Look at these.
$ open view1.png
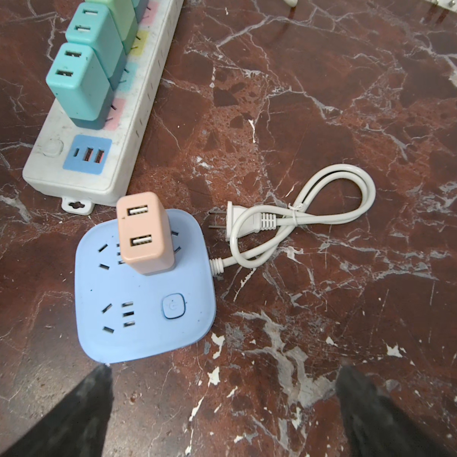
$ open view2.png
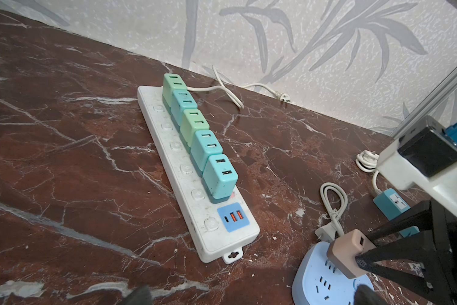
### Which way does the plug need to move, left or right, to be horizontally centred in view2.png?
left

